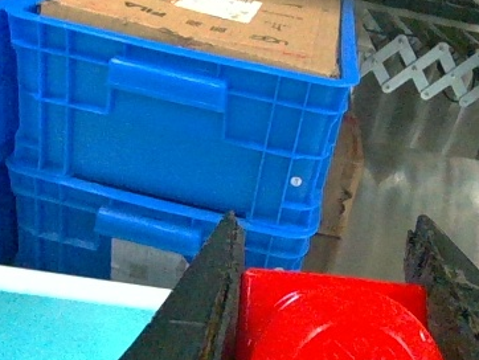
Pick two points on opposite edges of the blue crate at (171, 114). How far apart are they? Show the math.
Actual size ≈ 30.1 cm
Edge pixels: (20, 114), (342, 114)
Size in pixels = 342 - 20 = 322 px
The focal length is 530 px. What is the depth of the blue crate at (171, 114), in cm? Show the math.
Distance from the camera = focal length × actual size / size in pixels = 530 × 30.1 / 322 = 49.5 cm
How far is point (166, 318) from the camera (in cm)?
7.1
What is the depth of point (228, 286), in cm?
8.3
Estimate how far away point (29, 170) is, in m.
0.514
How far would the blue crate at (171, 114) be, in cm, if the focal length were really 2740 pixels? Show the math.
Distance from the camera = focal length × actual size / size in pixels = 2740 × 30.1 / 322 = 256.1 cm
